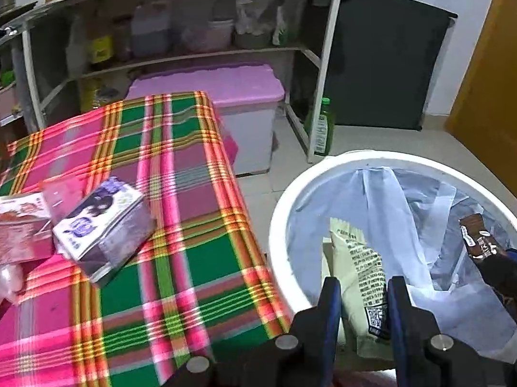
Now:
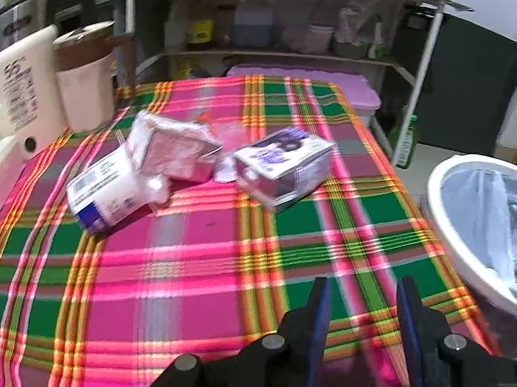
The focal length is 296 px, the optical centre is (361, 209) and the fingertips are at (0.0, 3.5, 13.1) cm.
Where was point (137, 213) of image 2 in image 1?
[2, 306]
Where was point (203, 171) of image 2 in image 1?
[43, 248]
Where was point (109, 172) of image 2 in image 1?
out of view
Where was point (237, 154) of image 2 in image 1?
[56, 230]
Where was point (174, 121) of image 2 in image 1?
[18, 196]
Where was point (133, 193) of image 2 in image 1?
out of view
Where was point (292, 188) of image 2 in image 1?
[105, 261]
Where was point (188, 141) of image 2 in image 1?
[17, 225]
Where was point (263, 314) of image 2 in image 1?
out of view
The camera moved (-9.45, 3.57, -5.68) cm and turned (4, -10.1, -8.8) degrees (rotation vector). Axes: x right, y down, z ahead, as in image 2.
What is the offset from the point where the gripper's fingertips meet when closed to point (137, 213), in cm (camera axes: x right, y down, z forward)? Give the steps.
Same point in image 1: (2, 306)
Lens distortion: too large to triangulate
Depth by eye ≈ 18.9 cm
Right of the camera ≈ -18.2 cm
Down from the camera ≈ 0.3 cm
From the fingertips = (right, down, depth) − fingertips = (-18.2, 0.3, 18.9) − (0.0, 3.5, 13.1) = (-18.2, -3.2, 5.8) cm
Would the fingertips close on that exact spot? no
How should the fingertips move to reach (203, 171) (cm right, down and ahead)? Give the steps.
Same point in image 1: (43, 248)
Lens distortion: too large to triangulate
Depth by eye ≈ 22.4 cm
Right of the camera ≈ -13.5 cm
Down from the camera ≈ -3.2 cm
From the fingertips = (right, down, depth) − fingertips = (-13.5, -3.2, 22.4) − (0.0, 3.5, 13.1) = (-13.5, -6.7, 9.3) cm
Would the fingertips close on that exact spot? no
